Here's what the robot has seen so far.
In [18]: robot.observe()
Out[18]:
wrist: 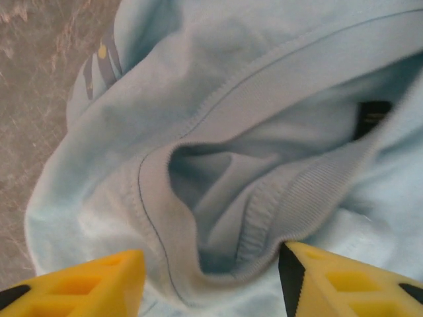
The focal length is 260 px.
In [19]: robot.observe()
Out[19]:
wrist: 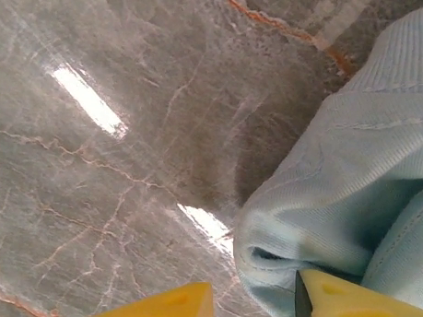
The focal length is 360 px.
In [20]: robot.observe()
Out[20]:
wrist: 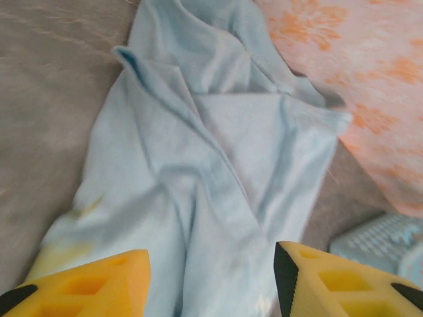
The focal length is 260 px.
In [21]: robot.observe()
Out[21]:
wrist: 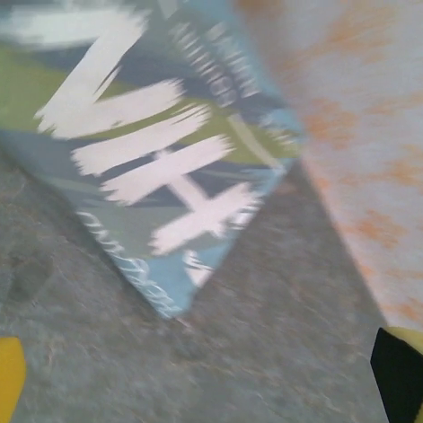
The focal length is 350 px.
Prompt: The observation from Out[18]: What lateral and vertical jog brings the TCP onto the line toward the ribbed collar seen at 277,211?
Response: I'd say 2.6 cm right and 0.9 cm up.

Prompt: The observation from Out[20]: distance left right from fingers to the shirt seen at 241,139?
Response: Around 2.5 cm right.

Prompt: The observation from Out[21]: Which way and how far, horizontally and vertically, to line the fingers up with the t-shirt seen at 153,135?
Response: Adjust 3.2 cm left and 1.5 cm up.

